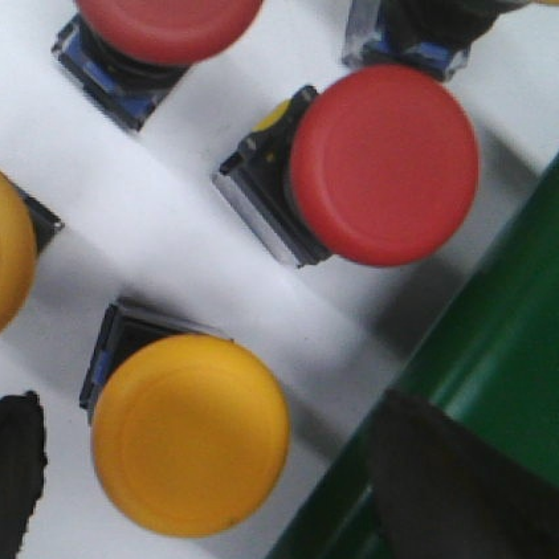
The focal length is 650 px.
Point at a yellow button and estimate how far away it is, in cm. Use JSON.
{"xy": [190, 423], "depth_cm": 12.1}
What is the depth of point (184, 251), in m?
0.196
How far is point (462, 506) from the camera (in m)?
0.090
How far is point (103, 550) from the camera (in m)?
0.198
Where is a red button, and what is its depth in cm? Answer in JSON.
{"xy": [384, 162], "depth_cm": 12.5}
